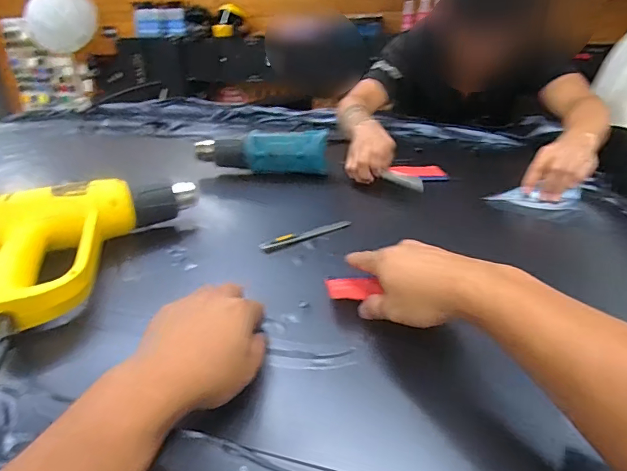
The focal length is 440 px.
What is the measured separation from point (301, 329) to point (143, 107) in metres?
1.189

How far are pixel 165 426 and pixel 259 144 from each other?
0.559m

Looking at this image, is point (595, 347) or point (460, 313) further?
point (460, 313)

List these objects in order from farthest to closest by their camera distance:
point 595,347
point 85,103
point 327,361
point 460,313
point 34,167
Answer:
point 85,103, point 34,167, point 327,361, point 460,313, point 595,347

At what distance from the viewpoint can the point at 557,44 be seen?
913 millimetres

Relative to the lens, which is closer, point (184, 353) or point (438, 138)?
point (184, 353)

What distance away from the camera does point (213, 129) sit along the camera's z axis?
3.884 feet

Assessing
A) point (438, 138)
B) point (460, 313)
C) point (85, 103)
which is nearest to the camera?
point (460, 313)

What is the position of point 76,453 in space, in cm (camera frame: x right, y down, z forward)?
(-12.8, 11.7, 23.1)

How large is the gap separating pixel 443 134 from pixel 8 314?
1.092m

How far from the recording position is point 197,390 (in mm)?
281

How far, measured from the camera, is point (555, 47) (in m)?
0.916

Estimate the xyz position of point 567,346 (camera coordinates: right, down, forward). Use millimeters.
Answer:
(145, 63, 253)

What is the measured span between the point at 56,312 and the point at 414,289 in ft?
1.111

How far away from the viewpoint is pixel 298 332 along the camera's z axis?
41.2cm

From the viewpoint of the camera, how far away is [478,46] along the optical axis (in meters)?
1.009

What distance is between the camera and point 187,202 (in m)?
0.585

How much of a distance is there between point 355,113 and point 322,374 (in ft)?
2.079

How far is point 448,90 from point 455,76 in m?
0.043

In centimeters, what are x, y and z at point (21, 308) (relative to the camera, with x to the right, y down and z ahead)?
(-26.4, 6.6, 38.7)

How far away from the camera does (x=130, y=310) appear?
1.470 ft

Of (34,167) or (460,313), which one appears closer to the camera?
(460,313)

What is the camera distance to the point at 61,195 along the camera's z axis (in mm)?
500
